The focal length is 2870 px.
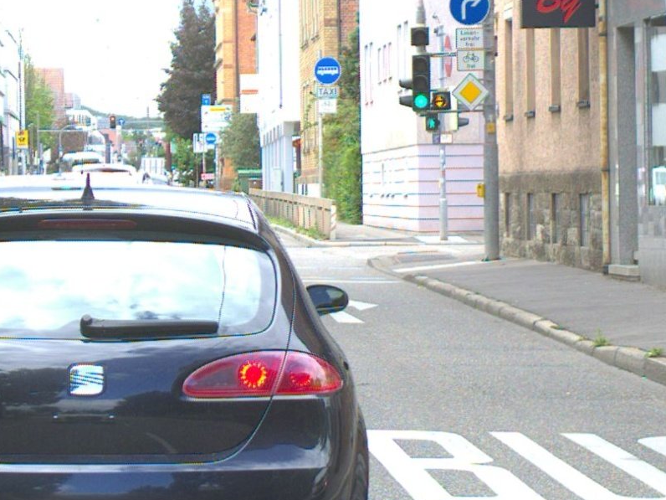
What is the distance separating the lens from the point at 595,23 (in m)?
34.8

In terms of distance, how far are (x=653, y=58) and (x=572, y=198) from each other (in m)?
6.05

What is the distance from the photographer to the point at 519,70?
4237 centimetres

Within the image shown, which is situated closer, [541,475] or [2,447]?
[2,447]

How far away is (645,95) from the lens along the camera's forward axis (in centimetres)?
3394

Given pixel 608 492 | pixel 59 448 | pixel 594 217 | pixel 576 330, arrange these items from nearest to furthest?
1. pixel 59 448
2. pixel 608 492
3. pixel 576 330
4. pixel 594 217

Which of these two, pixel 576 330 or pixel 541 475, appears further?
pixel 576 330

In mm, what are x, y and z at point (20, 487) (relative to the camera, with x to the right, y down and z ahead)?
(-889, 669, 8123)

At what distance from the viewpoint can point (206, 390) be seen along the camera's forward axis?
8312 mm

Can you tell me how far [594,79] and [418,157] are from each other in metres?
25.4

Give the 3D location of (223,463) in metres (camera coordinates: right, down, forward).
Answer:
(-0.31, 0.60, 8.19)

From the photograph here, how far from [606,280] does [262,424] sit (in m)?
25.7

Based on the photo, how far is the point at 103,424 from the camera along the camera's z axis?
813 cm

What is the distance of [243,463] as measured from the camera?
8205 millimetres

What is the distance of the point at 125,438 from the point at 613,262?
2852 cm

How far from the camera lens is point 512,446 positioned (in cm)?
1607

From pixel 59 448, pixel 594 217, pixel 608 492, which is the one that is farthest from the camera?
pixel 594 217

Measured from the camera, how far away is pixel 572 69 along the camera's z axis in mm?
39699

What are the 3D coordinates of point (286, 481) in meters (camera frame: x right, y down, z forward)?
(-0.13, 0.66, 8.27)

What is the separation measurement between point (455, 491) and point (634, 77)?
69.6 ft

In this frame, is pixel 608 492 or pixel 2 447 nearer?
pixel 2 447

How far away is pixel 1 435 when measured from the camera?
8182 mm

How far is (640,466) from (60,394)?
24.1 ft
